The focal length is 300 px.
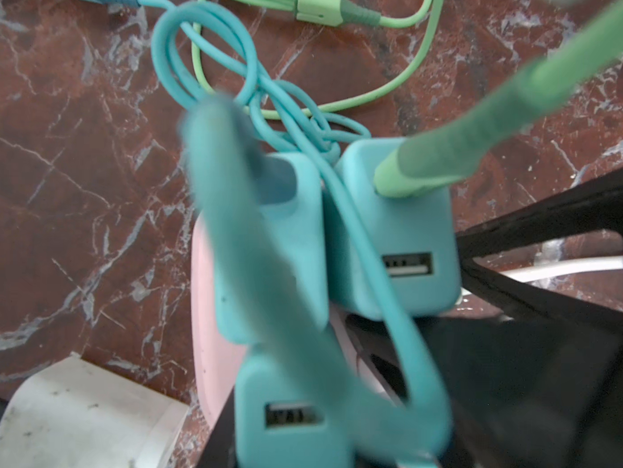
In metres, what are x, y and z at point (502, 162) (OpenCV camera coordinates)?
(0.097, -0.034, 0.156)

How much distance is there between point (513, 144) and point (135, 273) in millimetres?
195

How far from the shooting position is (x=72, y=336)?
0.133 m

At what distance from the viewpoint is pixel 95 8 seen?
139 millimetres

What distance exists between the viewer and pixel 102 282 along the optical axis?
0.444ft

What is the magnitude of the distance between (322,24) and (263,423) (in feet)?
0.529

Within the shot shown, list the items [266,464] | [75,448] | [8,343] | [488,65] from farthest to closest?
[488,65] > [8,343] > [75,448] > [266,464]

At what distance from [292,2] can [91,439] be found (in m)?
0.185

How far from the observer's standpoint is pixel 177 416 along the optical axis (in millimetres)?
125

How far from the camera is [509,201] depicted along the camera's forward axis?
0.156m

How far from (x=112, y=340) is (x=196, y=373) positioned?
0.141 feet

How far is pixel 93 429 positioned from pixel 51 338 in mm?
52

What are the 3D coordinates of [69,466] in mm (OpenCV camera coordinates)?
(-85, 76, 104)

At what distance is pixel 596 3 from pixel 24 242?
1.017 ft

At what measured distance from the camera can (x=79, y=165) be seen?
13.6cm

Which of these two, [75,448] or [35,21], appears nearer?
[75,448]

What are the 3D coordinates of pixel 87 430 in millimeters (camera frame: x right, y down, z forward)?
(-80, 65, 105)

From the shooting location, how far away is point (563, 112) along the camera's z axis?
160mm

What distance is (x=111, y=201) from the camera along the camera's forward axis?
0.449ft

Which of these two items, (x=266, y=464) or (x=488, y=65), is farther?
(x=488, y=65)

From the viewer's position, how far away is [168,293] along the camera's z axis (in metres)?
0.138

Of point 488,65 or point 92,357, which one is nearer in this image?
point 92,357

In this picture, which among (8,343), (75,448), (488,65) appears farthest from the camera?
(488,65)
